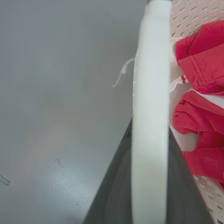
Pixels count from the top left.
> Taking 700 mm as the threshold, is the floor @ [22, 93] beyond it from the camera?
No
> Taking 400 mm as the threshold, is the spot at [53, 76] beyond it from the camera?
No
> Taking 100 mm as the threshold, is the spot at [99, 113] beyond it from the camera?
Yes
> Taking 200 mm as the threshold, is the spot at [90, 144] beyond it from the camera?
Yes
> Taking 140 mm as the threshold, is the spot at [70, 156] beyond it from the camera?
Yes
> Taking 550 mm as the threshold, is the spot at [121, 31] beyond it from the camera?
No
